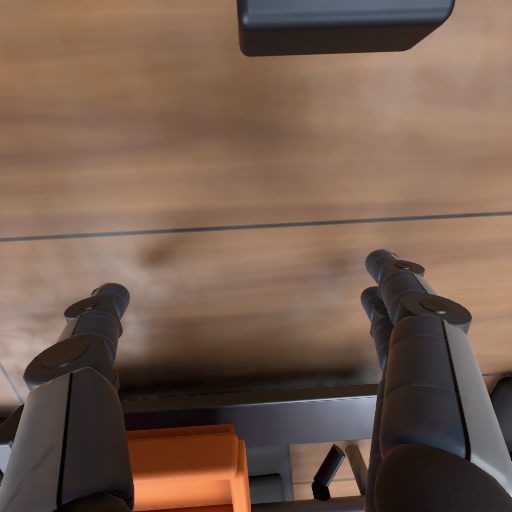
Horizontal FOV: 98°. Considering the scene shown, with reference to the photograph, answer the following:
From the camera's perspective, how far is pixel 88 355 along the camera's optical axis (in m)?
0.069

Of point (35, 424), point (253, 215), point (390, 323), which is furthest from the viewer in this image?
point (253, 215)

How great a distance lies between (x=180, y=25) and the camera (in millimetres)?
103

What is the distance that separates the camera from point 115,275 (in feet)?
0.478

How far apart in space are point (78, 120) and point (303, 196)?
0.415 ft

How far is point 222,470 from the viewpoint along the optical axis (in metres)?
0.103

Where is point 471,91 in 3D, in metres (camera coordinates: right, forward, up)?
(0.114, 0.117, 0.087)

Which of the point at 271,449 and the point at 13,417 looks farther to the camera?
the point at 271,449

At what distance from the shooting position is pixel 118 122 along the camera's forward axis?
0.116 meters

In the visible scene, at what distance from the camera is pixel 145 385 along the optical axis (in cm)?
18.0

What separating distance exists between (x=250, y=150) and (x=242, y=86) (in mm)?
30

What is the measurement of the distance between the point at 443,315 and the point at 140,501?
0.198 meters

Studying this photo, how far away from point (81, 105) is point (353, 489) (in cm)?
40.9

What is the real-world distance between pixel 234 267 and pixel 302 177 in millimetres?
70

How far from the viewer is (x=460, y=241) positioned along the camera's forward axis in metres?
0.147

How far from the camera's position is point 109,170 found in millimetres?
124

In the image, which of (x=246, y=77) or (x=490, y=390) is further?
(x=490, y=390)

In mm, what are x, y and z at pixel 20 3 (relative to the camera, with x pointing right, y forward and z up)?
(-105, 99, 112)

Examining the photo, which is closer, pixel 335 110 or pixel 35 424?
pixel 35 424

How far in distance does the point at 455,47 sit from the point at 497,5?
22 millimetres

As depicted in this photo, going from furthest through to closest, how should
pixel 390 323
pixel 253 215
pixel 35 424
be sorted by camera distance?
pixel 253 215 → pixel 390 323 → pixel 35 424

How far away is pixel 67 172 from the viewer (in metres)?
0.123

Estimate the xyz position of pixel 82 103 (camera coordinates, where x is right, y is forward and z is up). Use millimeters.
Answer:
(-88, 112, 77)
